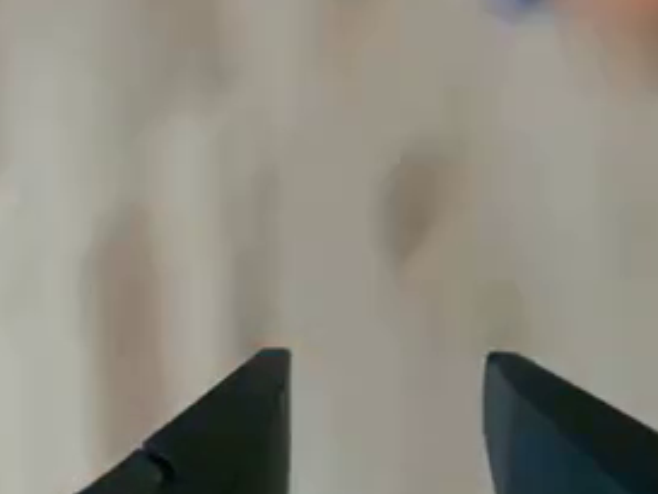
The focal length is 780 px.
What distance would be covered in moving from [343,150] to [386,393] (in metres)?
0.10

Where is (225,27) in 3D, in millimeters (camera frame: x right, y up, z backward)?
(-44, 93, -333)

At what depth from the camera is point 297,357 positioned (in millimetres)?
324

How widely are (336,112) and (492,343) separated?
11.2 cm

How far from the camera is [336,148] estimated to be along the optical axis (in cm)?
32.0

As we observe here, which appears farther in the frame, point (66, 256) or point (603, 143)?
point (66, 256)

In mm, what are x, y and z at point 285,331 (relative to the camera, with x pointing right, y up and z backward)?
(-18, -35, -325)

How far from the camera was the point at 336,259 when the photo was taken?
320mm

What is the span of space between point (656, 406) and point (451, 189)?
0.11m

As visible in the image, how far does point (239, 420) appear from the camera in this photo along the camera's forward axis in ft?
0.27

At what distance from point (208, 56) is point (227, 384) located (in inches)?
10.38

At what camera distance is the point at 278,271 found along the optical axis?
1.070ft

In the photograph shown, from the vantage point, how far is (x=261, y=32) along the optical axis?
329 millimetres

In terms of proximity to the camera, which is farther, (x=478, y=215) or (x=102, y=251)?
(x=102, y=251)

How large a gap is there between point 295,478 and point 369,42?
0.18m

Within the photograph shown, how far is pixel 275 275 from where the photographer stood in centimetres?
32.7

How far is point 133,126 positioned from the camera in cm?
34.5

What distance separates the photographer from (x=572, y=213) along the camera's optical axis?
11.63 inches

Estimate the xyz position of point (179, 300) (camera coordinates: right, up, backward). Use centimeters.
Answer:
(-6.5, -2.3, -33.8)

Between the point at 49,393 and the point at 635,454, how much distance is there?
324mm

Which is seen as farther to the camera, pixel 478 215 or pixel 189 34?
pixel 189 34
